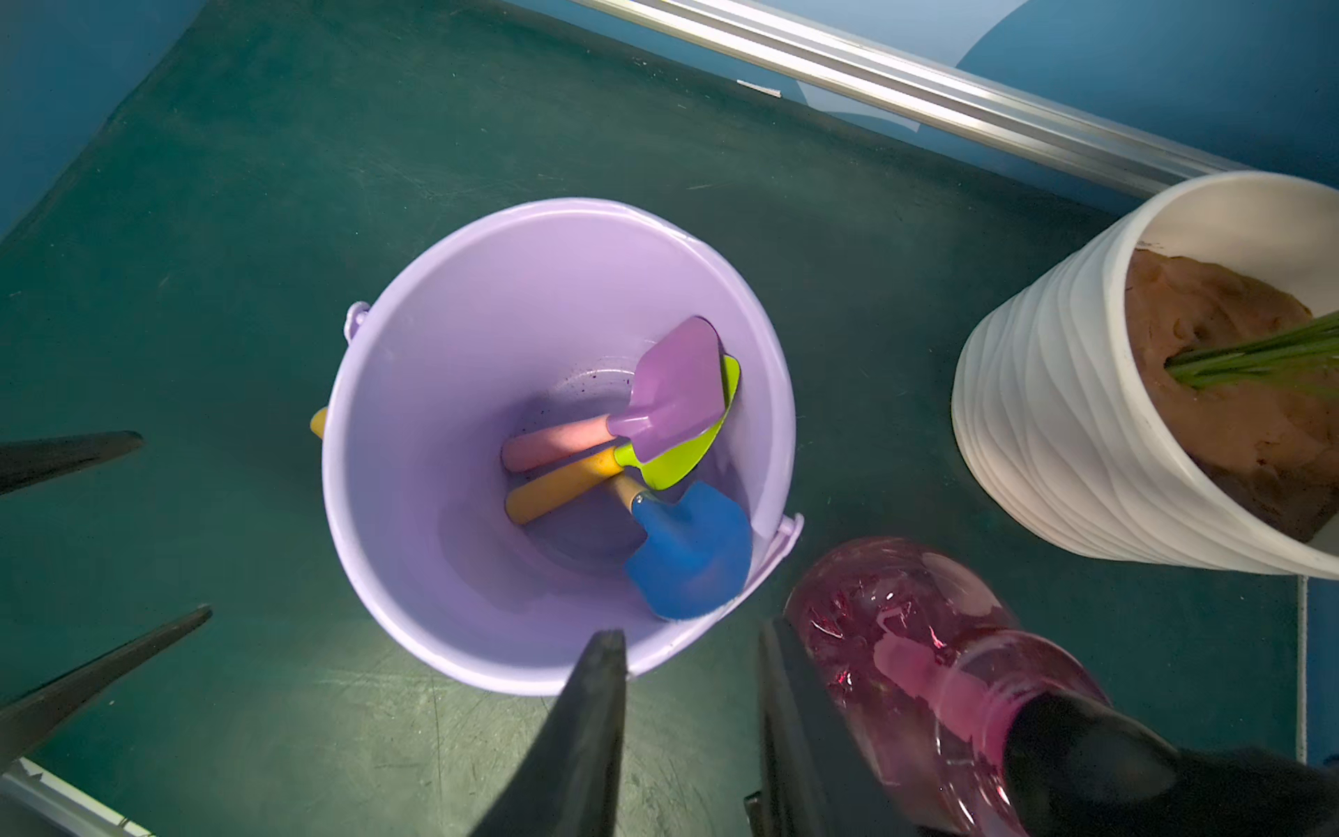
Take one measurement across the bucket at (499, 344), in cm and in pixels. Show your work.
True size ≈ 20.9 cm
Opposite edges: (325, 500), (791, 389)
Apparent size = sqrt((791 - 325)^2 + (500 - 389)^2) = 479 px
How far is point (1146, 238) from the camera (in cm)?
29.6
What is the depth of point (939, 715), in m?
0.196
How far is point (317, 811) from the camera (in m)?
0.318
